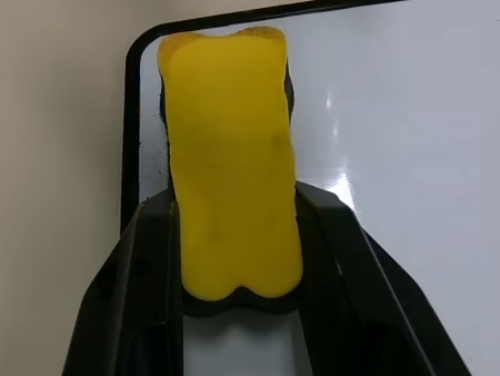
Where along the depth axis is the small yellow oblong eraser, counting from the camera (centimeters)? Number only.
9.2
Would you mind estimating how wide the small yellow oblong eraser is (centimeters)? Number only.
2.6
